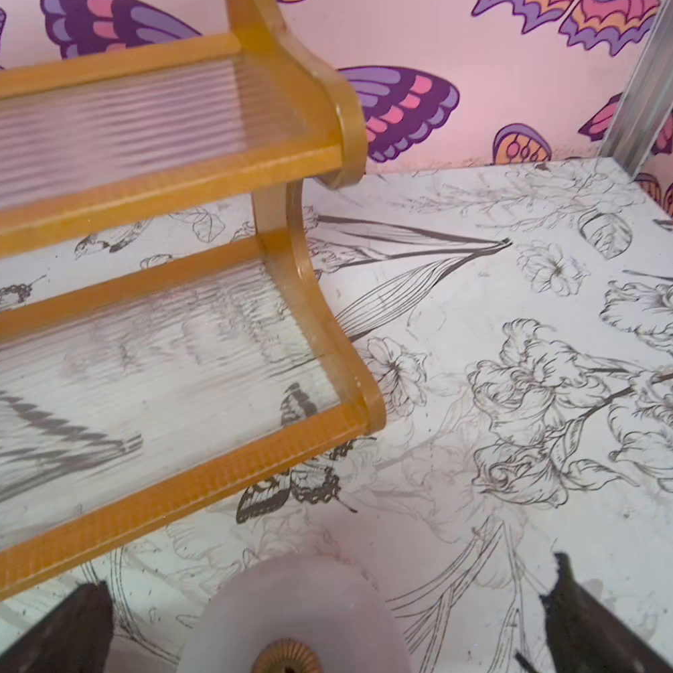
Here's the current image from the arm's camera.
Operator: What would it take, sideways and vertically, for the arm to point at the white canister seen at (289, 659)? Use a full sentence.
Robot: In the plane at right angles to the fingers, the tool must move to align with the white canister seen at (289, 659) by 1 cm left and 5 cm down.
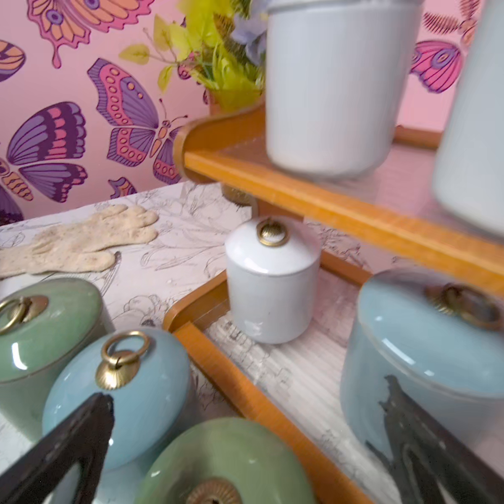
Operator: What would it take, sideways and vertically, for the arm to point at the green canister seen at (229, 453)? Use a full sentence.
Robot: In the plane at right angles to the fingers, the tool must move to align with the green canister seen at (229, 453) by 1 cm left and 4 cm down.
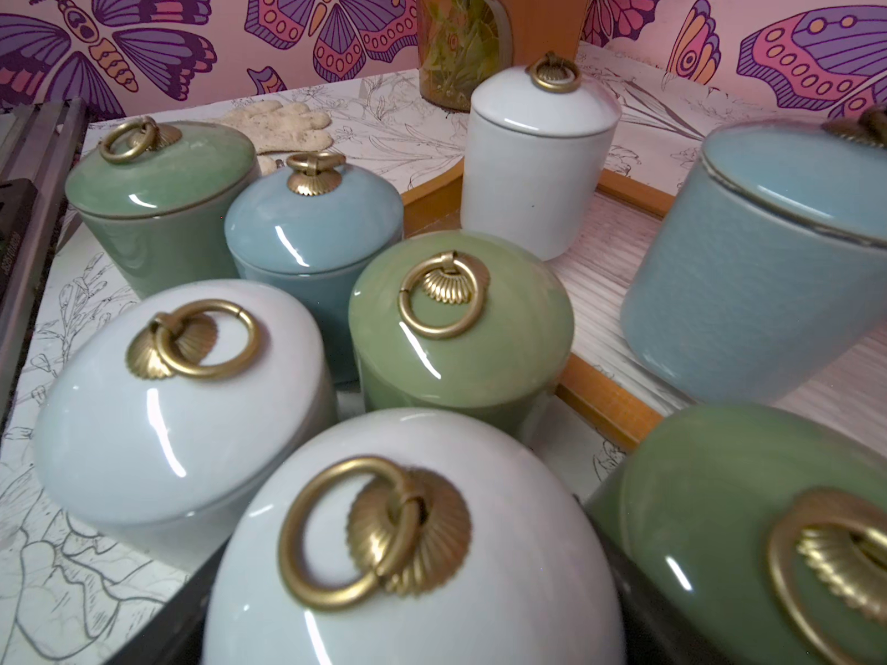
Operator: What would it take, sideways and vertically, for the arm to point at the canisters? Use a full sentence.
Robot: In the plane at right angles to the fingers, the tool must move to align with the canisters by 1 cm right and 4 cm up.
